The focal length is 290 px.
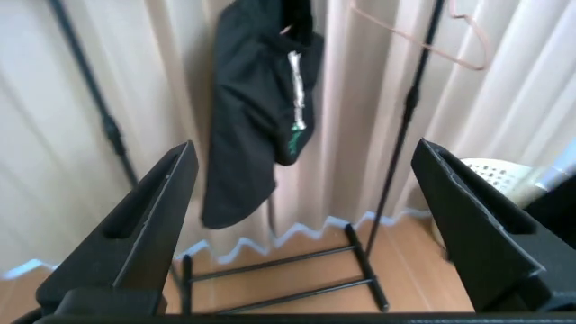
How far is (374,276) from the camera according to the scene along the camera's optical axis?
1196 mm

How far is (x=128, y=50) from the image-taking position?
0.716 meters

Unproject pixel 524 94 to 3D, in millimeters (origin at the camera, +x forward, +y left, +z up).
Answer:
(1080, -888, 250)

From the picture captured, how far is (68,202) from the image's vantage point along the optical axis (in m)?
1.024

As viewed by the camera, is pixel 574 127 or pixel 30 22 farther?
pixel 574 127

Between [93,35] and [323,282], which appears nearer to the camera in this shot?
[93,35]

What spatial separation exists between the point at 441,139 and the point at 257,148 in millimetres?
914

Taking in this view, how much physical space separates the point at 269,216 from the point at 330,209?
0.331 metres

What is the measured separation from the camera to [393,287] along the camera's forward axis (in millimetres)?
1189

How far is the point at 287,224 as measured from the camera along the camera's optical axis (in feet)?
4.353

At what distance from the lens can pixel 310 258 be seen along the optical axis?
1.294 meters

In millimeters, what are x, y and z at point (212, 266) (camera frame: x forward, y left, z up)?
(1269, 310, -455)

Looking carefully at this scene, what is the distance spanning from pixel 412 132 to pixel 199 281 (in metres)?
1.038

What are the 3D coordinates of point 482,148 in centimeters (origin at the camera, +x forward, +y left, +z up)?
(125.6, -85.2, 5.8)

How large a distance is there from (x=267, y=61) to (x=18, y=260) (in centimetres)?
136.5

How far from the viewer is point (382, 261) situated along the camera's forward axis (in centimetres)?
127.7

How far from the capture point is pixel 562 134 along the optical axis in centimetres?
126.8

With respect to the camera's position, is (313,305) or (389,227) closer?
(313,305)

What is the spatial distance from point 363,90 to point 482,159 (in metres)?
0.756

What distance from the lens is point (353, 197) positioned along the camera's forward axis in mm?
1278

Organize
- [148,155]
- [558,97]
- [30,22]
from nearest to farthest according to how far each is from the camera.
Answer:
[30,22], [148,155], [558,97]

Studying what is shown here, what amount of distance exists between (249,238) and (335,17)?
95.5 centimetres

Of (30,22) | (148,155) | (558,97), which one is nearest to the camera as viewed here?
(30,22)
